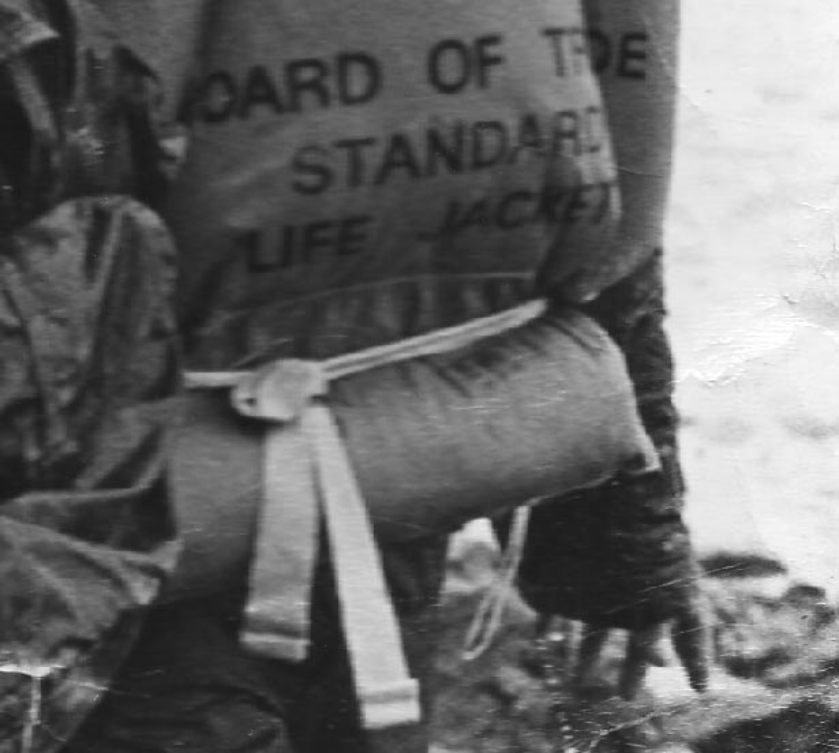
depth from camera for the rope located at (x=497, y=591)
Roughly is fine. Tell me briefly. From the lens, the rope located at (x=497, y=591) is about 166 cm away.
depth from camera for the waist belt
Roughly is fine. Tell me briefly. From the lens, the waist belt is about 150 cm away.
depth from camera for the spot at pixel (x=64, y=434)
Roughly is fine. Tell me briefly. From the lens, the spot at pixel (x=64, y=434) is about 140 cm away.
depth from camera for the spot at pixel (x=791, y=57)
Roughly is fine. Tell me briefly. From the lens, the spot at pixel (x=791, y=57) is about 170 cm away.
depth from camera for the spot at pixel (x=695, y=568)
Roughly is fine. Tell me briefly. From the lens, the spot at pixel (x=695, y=568) is about 172 cm away.
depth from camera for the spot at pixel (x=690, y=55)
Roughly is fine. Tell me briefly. From the lens, the spot at pixel (x=690, y=55) is about 166 cm away.
